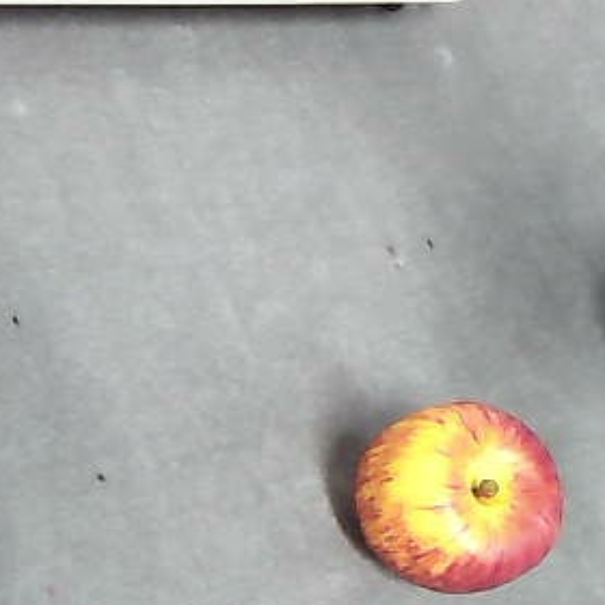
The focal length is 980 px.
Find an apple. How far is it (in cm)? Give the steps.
Location: (459, 487)
Opposite edges: (364, 529), (555, 466)
Apparent size = √((555 − 364)² + (529 − 466)²) = 201 px
Real size ≈ 7.6 cm
Distance = focal length × real size / apparent size = 980 × 7.6 / 201 = 37.1 cm
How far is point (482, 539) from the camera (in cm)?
35.9
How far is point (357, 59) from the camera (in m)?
0.516
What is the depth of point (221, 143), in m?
0.462
